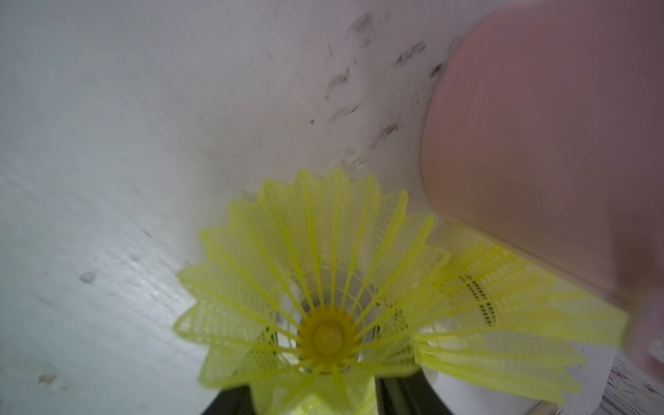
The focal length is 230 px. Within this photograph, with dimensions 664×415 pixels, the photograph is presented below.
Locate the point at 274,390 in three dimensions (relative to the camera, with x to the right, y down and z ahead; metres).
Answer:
(-0.016, 0.053, 0.071)

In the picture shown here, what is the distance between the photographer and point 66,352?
7.6 cm

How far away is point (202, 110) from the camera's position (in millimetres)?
68

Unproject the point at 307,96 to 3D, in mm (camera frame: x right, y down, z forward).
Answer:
(-7, -33, 77)

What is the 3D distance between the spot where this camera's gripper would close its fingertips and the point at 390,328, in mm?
27

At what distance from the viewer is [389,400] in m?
0.070

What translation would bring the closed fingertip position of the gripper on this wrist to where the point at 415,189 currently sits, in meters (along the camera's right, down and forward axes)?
(0.039, -0.057, 0.010)

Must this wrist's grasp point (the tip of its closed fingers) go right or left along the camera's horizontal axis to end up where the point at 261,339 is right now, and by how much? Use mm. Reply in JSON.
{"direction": "left", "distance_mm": 22}

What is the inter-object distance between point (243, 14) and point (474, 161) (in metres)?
0.081

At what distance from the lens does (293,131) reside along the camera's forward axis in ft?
0.259

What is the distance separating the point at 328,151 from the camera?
0.085 m

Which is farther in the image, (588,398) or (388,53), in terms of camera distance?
(588,398)

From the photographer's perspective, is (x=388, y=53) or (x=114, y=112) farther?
(x=388, y=53)

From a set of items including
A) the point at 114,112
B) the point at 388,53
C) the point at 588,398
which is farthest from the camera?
the point at 588,398

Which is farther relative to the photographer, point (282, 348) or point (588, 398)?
point (588, 398)

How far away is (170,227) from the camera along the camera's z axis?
2.94 inches

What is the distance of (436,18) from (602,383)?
2.207ft

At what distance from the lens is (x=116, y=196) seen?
0.067 meters

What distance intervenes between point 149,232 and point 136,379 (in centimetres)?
5.7

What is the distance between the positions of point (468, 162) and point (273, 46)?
0.072 metres

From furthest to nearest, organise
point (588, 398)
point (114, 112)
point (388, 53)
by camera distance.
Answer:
1. point (588, 398)
2. point (388, 53)
3. point (114, 112)

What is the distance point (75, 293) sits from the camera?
0.071m

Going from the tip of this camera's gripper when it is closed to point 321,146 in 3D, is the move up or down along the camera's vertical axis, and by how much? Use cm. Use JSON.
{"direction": "up", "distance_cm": 7.0}

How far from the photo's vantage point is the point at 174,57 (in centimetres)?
6.2

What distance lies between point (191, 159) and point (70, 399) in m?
0.092

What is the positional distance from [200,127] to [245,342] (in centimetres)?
6.1

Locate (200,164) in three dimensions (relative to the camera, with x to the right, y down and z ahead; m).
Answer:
(-0.040, -0.012, 0.072)
